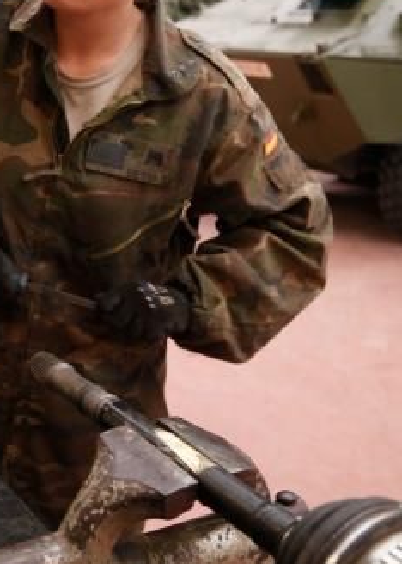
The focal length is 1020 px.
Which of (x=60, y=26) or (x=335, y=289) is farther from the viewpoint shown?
(x=335, y=289)

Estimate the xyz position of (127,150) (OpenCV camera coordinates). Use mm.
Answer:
(-117, -211, 1623)

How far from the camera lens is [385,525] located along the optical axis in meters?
0.81

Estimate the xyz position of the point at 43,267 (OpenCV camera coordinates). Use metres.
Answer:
(-0.26, -0.02, 1.69)

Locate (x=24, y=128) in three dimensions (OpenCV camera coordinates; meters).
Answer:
(-0.29, -0.25, 1.66)

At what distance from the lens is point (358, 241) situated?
616 cm

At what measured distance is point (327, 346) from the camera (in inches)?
166

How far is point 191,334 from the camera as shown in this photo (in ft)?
5.41

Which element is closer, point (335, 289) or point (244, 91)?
point (244, 91)

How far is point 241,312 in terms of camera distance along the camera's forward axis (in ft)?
5.50

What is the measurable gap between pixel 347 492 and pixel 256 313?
141 centimetres

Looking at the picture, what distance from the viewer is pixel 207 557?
3.48ft

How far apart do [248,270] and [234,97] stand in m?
0.29

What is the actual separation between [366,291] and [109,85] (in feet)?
11.7

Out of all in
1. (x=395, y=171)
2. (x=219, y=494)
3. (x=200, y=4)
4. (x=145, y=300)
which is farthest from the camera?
(x=200, y=4)

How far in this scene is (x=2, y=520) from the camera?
1313mm

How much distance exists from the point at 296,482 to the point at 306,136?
11.1 ft

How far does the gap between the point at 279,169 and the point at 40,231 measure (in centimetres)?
42

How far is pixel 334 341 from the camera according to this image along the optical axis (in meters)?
4.29

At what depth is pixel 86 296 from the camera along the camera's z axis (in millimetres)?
1734

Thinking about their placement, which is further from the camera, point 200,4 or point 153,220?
point 200,4

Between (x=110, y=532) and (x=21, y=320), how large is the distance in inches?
29.5

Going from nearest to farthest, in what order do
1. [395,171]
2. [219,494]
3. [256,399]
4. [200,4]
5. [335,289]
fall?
[219,494] → [256,399] → [335,289] → [395,171] → [200,4]
